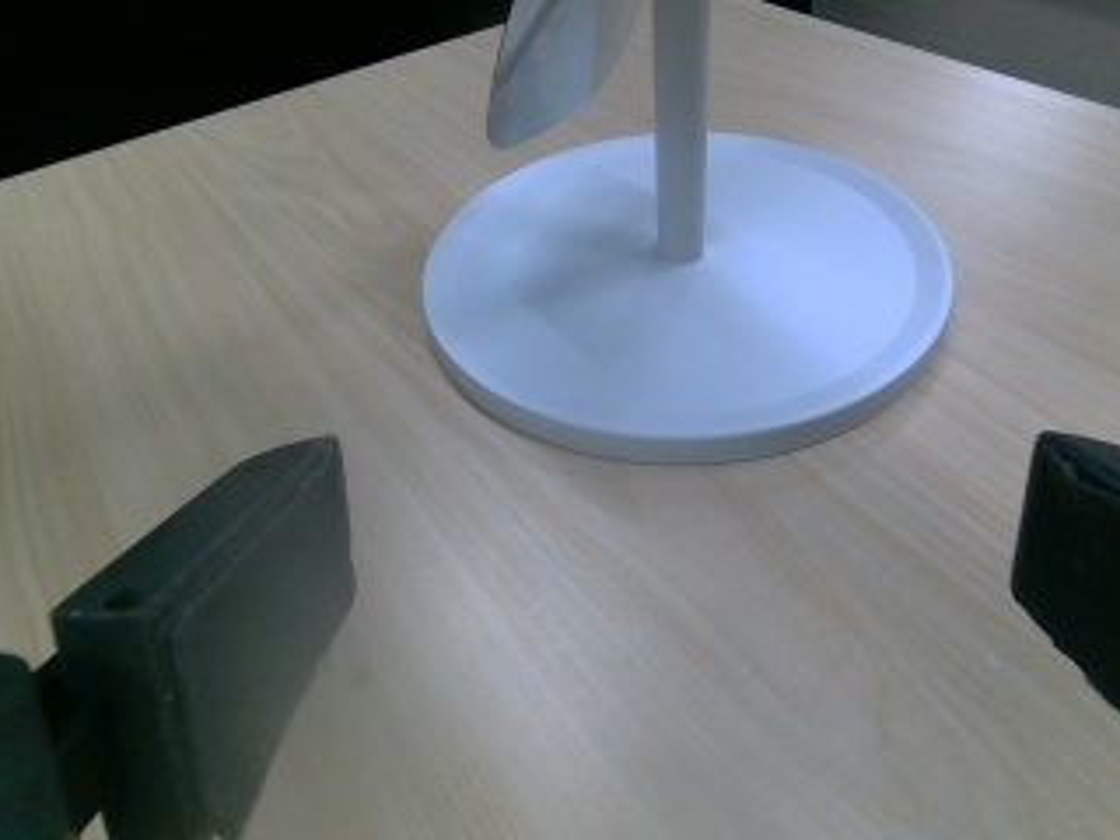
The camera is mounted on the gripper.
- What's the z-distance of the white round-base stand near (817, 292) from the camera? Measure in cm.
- about 29 cm
